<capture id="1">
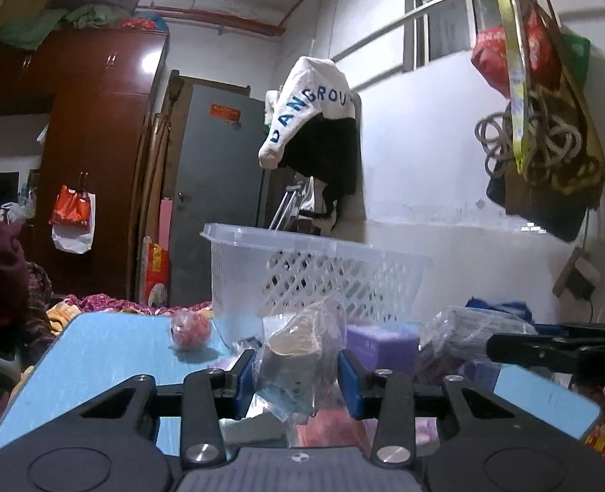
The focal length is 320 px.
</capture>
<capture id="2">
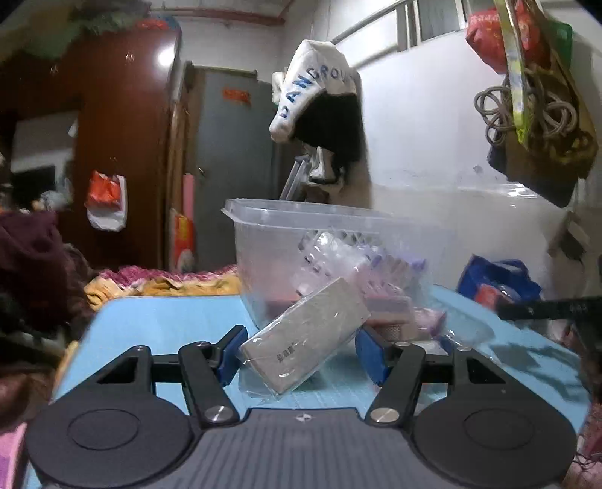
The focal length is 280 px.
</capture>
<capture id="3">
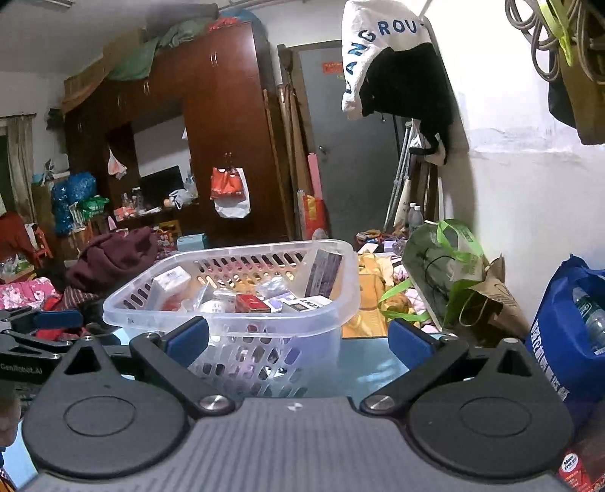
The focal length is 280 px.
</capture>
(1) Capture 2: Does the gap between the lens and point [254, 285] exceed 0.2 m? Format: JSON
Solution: {"result": true}
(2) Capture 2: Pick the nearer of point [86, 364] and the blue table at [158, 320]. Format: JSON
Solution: {"result": "point [86, 364]"}
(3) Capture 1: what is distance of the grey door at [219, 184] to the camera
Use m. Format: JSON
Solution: {"result_m": 2.68}
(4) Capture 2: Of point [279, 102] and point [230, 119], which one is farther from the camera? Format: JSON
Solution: {"result": "point [230, 119]"}
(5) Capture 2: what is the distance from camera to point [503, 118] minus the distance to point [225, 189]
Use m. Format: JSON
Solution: {"result_m": -2.06}
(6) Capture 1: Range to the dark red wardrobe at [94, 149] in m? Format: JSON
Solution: {"result_m": 1.91}
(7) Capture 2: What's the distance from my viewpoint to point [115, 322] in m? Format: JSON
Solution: {"result_m": 0.26}
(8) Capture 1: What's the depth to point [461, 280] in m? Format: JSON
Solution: {"result_m": 0.93}
